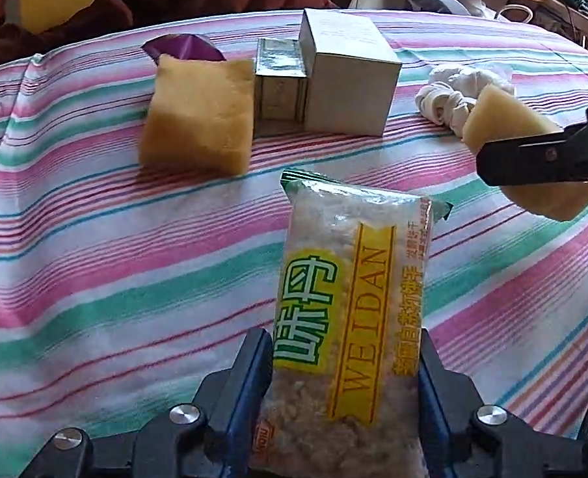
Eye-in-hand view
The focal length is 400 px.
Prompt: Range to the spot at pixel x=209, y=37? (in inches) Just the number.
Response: 12.7

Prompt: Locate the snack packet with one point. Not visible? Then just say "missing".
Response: x=351, y=337

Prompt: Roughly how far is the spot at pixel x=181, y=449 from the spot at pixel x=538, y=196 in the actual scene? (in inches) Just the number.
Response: 6.2

